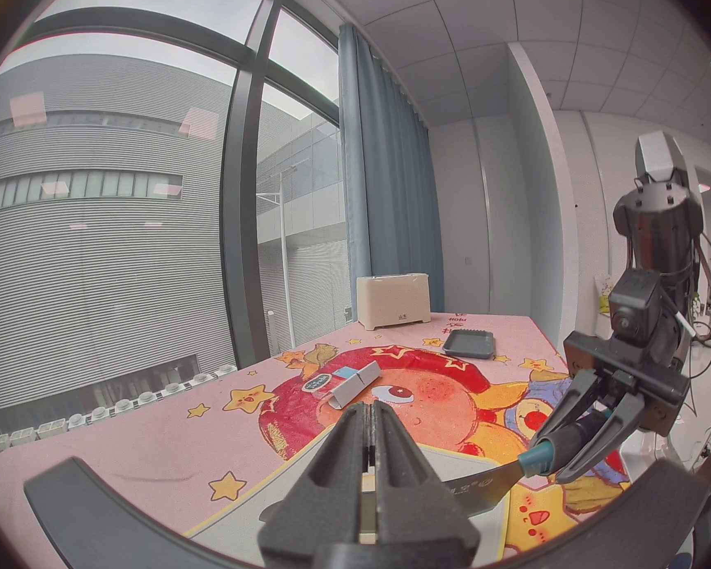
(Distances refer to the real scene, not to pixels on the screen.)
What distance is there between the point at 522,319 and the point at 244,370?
2.636 feet

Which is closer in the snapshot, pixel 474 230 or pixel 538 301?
pixel 538 301

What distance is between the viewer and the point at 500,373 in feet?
1.01

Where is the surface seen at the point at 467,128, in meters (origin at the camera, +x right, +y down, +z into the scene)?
(1.503, -2.146, 2.362)

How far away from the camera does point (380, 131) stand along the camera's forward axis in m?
1.15

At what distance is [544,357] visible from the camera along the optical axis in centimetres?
32.4

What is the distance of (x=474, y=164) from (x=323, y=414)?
3.21 metres

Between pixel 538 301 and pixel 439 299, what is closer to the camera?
pixel 538 301

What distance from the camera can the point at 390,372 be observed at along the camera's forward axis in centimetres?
36.8

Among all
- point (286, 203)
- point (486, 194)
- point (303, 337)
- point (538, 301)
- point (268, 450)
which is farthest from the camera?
point (486, 194)

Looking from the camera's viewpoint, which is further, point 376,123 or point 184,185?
point 376,123

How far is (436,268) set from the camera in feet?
8.33

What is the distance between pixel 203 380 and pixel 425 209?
2.35 metres

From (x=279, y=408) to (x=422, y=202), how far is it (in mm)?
2281

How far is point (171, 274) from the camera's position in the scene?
1.955 feet

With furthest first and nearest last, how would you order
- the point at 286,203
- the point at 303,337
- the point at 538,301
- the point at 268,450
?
the point at 538,301, the point at 303,337, the point at 286,203, the point at 268,450

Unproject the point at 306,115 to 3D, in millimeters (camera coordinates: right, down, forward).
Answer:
(-293, -998, 1070)

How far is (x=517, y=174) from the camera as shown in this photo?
2141 millimetres

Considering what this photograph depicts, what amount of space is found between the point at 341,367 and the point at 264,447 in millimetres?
220

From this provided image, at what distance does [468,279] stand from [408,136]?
187.0 centimetres

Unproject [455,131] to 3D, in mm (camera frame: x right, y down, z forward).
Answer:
(1361, -2138, 2453)

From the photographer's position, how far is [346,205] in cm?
112.6

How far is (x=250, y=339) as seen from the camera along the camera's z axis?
2.279 feet
